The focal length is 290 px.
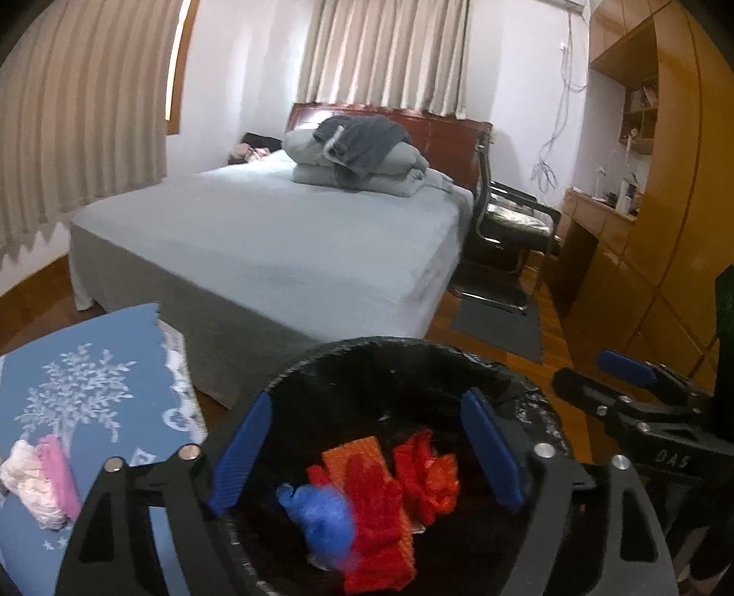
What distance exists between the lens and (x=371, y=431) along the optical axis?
34.4 cm

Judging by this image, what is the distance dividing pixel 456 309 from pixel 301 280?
1.053 m

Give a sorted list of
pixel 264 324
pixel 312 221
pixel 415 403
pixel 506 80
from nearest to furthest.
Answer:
pixel 415 403, pixel 264 324, pixel 312 221, pixel 506 80

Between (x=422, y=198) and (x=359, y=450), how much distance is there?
1380 millimetres

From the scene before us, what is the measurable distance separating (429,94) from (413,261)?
1919mm

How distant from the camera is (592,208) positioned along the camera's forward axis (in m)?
1.312

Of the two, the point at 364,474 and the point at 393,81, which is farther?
the point at 393,81

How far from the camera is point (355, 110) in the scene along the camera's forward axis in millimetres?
2119

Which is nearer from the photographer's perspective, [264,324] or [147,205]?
[264,324]

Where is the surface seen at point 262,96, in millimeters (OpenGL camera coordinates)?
(-1067, 2089, -2350)

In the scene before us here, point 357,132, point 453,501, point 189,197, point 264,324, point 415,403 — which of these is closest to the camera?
point 453,501

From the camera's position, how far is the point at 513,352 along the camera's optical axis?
1192 millimetres

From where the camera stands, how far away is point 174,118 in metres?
1.635

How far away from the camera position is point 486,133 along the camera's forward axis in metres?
1.208

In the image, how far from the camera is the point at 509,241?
4.498 ft

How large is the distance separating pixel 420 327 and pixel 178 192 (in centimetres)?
126.6

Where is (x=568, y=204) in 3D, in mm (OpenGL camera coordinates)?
(1511, 728, -1743)

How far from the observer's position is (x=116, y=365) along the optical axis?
0.827 ft

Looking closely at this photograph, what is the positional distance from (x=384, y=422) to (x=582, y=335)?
1361 mm

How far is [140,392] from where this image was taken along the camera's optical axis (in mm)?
235

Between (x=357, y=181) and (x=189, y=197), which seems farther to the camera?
(x=357, y=181)

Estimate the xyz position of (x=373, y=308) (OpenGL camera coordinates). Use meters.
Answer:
(0.012, -0.019, -0.525)

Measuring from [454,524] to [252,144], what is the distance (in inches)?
119.81
